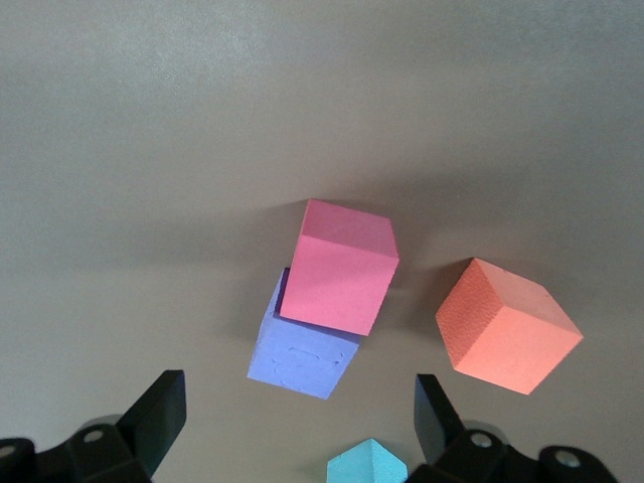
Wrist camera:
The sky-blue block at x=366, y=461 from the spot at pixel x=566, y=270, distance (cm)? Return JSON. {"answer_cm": 25.4}
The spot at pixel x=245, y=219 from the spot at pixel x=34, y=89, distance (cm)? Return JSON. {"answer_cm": 15.5}
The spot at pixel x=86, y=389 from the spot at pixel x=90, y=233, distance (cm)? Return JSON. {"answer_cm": 17.9}
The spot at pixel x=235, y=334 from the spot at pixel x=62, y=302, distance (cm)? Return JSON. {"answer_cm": 14.7}
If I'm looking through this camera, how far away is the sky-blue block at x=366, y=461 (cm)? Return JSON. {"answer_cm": 37.9}
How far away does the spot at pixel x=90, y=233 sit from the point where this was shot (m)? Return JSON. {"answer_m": 0.294}
